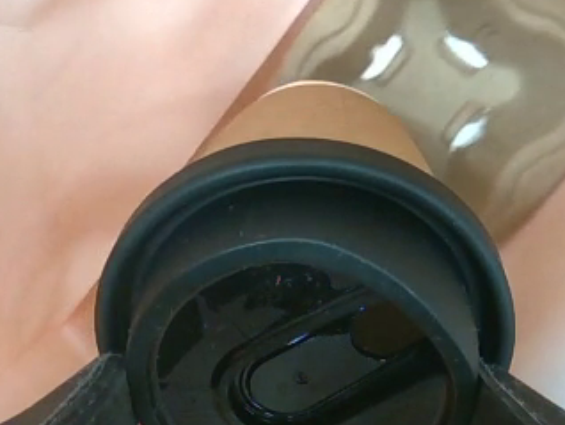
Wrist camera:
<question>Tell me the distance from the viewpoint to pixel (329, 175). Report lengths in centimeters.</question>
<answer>13.0cm</answer>
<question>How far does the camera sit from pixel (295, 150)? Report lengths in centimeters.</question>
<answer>13.0cm</answer>
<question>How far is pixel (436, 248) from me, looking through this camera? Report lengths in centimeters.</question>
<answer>13.2cm</answer>
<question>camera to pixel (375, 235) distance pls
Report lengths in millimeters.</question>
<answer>125mm</answer>
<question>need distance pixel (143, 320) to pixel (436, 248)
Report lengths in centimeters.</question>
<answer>5.7cm</answer>
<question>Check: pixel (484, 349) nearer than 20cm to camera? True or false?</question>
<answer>true</answer>
